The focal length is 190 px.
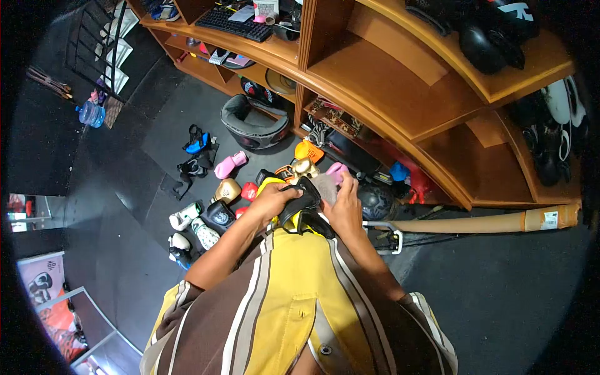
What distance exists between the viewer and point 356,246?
1.261ft

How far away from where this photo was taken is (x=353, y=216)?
0.406 metres

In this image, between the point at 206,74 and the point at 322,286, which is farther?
the point at 206,74

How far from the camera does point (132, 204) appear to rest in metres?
1.292

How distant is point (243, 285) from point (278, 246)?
0.119 metres

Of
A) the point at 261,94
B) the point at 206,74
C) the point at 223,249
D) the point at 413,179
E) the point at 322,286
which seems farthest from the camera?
the point at 206,74

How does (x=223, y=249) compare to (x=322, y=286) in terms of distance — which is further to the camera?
(x=223, y=249)

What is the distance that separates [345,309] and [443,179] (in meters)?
0.735

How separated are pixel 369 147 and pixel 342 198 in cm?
68.9

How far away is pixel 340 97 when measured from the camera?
25.67 inches

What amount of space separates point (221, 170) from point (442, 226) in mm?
1407

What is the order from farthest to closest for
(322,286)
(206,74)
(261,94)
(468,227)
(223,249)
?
(206,74), (261,94), (468,227), (223,249), (322,286)

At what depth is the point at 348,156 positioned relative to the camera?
1.280 m

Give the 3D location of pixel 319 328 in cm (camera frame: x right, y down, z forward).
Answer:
(2.0, 16.5, 16.9)

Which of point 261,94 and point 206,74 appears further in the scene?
point 206,74

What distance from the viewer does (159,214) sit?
1310 millimetres

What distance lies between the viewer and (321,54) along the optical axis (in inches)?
25.09

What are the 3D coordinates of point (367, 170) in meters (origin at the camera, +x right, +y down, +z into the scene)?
(0.447, -0.078, 1.254)

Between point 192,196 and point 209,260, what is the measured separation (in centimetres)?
126.2

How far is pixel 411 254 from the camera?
3.125ft

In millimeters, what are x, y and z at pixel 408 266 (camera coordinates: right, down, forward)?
(615, 491, 917)

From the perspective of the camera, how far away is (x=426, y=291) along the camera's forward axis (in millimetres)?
670

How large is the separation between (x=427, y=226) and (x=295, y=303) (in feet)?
3.361
